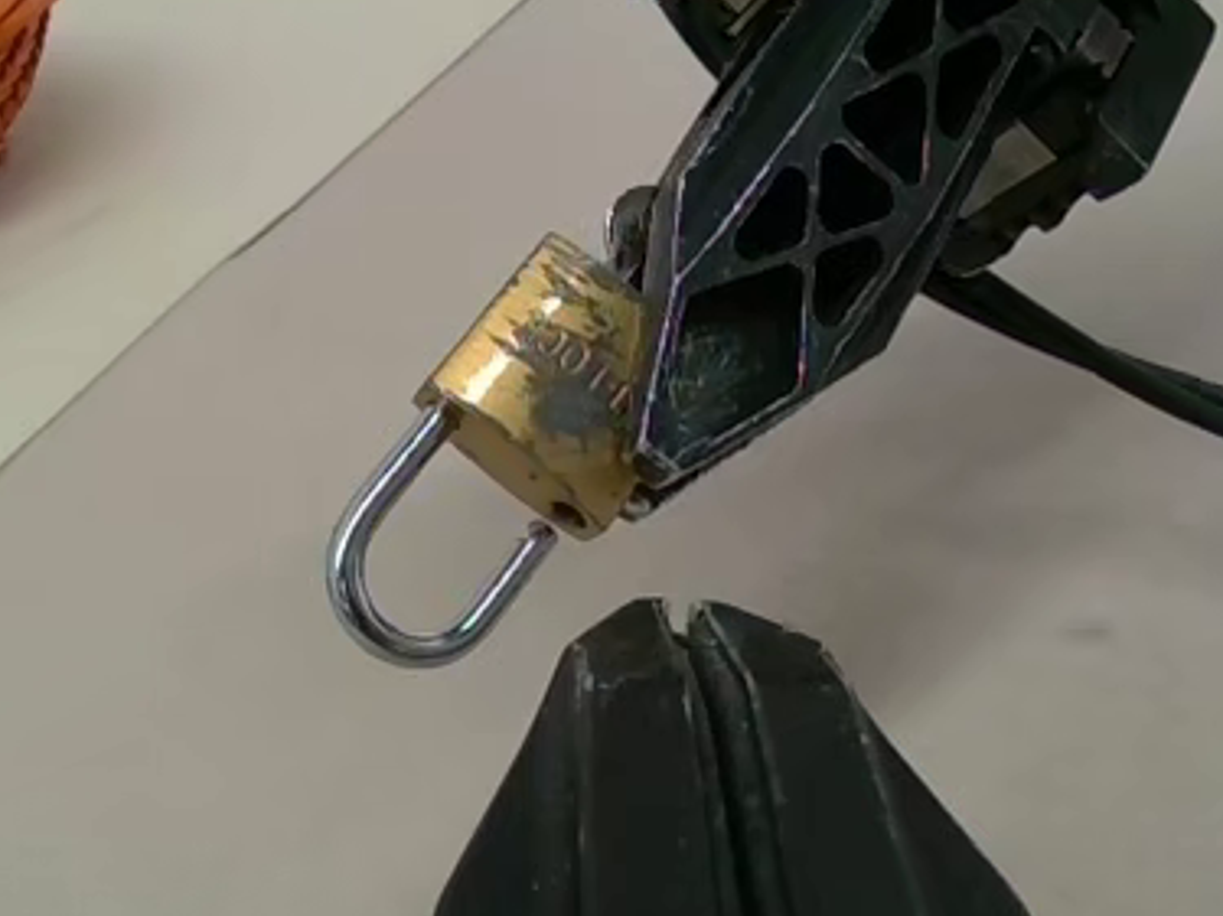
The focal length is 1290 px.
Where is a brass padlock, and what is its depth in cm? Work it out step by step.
Pixel: (533, 396)
Edge pixels: (418, 399), (580, 535)
Span in the image = √((580 − 418)² + (535 − 399)²) = 212 px
True span ≈ 2.1 cm
Distance = focal length × true span ÷ span in the image = 1290 × 2.1 ÷ 212 = 12.8 cm
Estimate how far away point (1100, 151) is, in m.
0.149
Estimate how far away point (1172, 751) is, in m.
0.218
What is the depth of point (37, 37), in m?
0.488
